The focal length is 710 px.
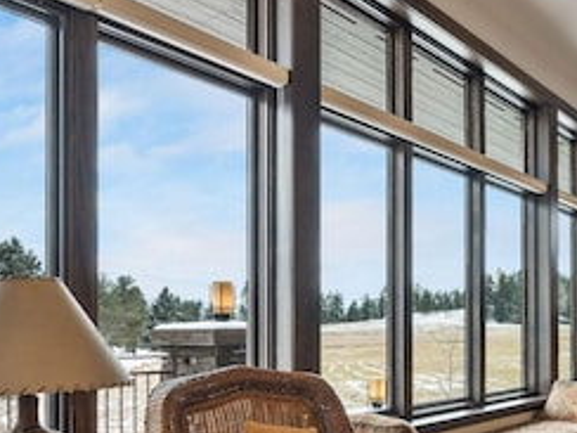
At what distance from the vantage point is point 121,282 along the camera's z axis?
2.62 metres

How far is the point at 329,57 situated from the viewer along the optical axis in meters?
3.56

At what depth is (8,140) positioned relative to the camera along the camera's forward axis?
2433mm

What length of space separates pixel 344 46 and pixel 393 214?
2.89 feet

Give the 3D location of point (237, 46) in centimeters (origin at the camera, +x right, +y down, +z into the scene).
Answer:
(-17, -66, 304)

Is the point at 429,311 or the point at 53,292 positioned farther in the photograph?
the point at 429,311

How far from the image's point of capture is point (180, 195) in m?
2.88

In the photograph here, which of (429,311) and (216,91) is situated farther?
(429,311)

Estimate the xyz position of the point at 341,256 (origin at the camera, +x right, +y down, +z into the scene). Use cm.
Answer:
(28, 20, 353)

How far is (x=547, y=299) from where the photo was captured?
4973mm

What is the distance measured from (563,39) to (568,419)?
2633 millimetres

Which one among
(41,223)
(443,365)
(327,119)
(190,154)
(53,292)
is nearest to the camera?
(53,292)

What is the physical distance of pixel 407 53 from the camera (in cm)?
394

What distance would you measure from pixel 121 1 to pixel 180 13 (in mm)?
448

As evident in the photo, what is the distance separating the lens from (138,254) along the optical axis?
8.85 feet

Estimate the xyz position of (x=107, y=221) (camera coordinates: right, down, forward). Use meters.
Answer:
(-0.59, 0.03, 2.61)

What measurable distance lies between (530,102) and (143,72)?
324cm

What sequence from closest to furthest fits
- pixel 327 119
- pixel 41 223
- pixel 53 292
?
pixel 53 292 → pixel 41 223 → pixel 327 119

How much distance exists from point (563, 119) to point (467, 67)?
1.34 metres

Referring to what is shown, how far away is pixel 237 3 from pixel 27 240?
136 cm

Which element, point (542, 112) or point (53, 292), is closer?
point (53, 292)

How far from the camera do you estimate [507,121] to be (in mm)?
4989

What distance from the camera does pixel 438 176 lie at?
426 cm
